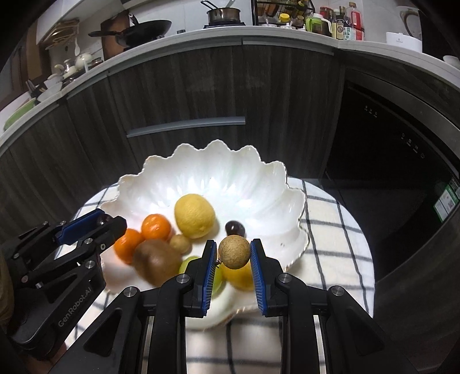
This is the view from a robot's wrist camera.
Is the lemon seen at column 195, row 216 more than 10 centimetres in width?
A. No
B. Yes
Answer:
A
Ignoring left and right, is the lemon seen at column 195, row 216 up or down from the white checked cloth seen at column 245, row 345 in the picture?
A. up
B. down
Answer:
A
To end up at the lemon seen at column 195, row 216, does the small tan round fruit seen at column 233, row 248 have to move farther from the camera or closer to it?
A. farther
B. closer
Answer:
A
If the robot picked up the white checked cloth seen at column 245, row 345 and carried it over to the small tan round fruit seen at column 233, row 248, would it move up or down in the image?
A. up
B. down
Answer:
A
